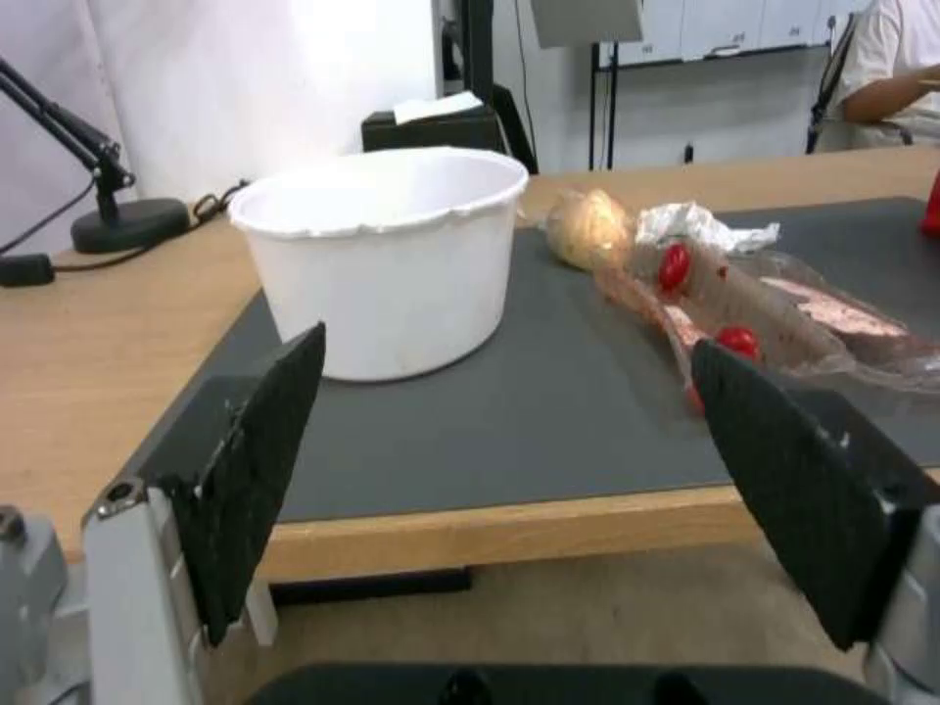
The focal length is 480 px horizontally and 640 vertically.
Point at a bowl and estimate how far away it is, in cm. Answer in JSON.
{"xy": [393, 256], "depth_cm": 30.2}
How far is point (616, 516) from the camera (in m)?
0.25
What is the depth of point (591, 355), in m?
0.36
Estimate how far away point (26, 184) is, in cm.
78.5
